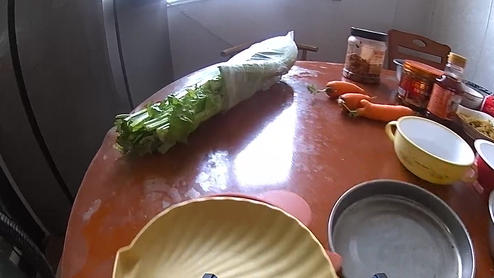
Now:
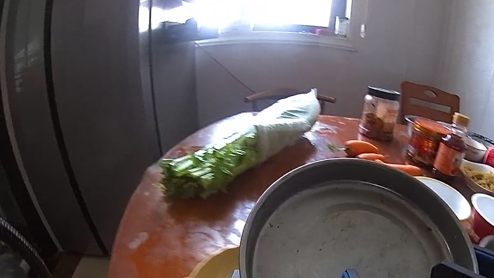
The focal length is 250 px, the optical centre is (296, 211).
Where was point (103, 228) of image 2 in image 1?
hidden
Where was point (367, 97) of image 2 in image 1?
[351, 38]
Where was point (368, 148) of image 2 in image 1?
[352, 88]
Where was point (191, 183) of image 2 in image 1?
[148, 137]
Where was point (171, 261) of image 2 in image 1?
[124, 229]
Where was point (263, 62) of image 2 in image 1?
[240, 14]
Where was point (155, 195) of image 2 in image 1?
[113, 158]
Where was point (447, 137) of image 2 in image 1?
[441, 78]
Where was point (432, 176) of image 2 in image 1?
[426, 117]
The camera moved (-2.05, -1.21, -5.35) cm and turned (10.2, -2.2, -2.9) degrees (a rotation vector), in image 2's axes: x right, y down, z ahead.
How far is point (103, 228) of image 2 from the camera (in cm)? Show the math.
Same point in image 1: hidden, so can't triangulate
Depth by eye ~ 96.6 cm
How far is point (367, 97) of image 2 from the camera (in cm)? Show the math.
Same point in image 1: (351, 38)
Lens distortion: too large to triangulate
Depth by eye ~ 61.1 cm
